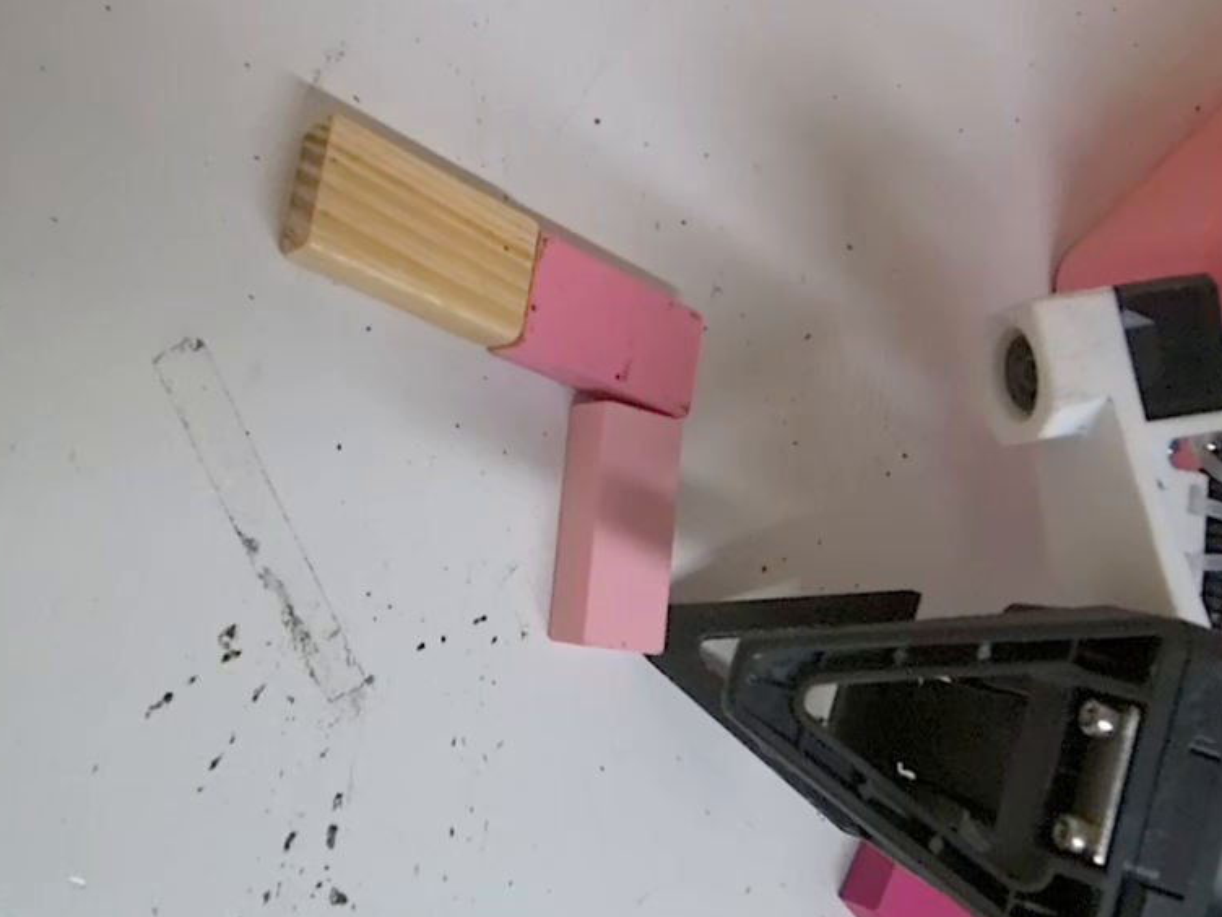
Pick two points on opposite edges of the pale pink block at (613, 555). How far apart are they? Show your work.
Actual size: about 6.0 cm
Opposite edges: (606, 648), (627, 405)
Apparent size = sqrt((627 - 606)^2 + (648 - 405)^2) = 244 px
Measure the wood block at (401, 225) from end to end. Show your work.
Actual size: about 6.1 cm
Opposite edges: (294, 177), (529, 283)
Apparent size = sqrt((529 - 294)^2 + (283 - 177)^2) = 258 px
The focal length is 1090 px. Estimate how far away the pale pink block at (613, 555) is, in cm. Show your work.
Distance = focal length * actual size / apparent size = 1090 * 6.0 / 244 = 26.8 cm
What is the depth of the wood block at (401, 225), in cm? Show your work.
Distance = focal length * actual size / apparent size = 1090 * 6.1 / 258 = 25.8 cm
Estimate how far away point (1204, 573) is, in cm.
27.5
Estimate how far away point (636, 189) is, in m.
0.31
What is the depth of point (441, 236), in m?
0.25
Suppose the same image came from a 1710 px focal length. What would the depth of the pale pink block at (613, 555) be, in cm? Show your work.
Distance = focal length * actual size / apparent size = 1710 * 6.0 / 244 = 42.0 cm
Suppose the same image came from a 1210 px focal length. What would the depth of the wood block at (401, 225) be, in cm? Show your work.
Distance = focal length * actual size / apparent size = 1210 * 6.1 / 258 = 28.6 cm
